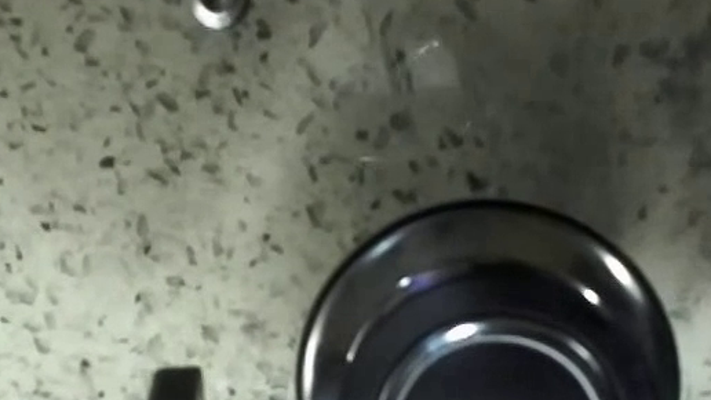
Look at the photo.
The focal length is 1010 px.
<question>Which object, the surface at (691, 22) or the surface at (580, 333), has more distance to the camera?</question>
<answer>The surface at (691, 22).</answer>
<question>what depth is the surface at (102, 279) at
(Unit: millimeters) Roughly is fine.</question>
<answer>200 millimeters.</answer>
<question>Measure the straight-line distance from the surface at (691, 22) to the surface at (102, 279). (Unit: millimeters) Roughly is fine.</question>
<answer>120 millimeters.</answer>
<question>What's the camera's distance to the surface at (659, 57), in millimeters? Roughly is fine.</question>
<answer>190 millimeters.</answer>
